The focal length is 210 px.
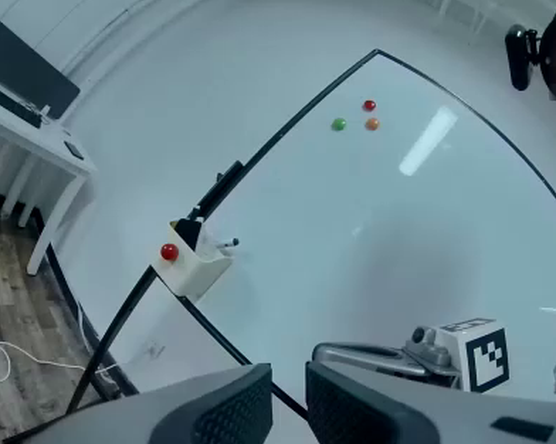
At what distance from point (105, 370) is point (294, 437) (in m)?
0.55

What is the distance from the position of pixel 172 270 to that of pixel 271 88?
20.94 inches

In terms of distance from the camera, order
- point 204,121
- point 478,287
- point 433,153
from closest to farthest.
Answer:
point 478,287 → point 433,153 → point 204,121

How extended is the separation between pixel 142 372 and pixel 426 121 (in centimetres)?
96.8

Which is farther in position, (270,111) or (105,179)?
(105,179)

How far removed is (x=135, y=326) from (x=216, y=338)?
234 millimetres

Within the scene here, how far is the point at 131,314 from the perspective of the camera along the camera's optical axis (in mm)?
454

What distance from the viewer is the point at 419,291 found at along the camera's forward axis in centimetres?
36.6

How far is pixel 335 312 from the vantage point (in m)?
0.38

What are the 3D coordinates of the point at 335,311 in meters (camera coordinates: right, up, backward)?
(0.113, -0.172, -0.382)

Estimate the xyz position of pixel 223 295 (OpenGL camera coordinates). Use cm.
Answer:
(-11.7, -15.4, -42.6)

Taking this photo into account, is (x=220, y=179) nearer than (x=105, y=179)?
Yes

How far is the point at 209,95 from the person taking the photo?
607mm

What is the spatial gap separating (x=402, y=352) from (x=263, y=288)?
28.9 centimetres

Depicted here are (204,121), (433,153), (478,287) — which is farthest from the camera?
(204,121)

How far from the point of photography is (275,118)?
53.3 centimetres

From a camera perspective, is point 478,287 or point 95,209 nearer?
point 478,287

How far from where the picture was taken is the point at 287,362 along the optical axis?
0.37m

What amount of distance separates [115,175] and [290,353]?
77.3 centimetres

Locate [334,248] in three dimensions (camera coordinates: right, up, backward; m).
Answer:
(0.112, -0.052, -0.418)

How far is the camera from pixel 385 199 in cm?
43.1

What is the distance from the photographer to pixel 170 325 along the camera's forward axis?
0.43m

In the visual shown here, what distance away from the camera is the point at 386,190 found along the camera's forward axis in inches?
17.17
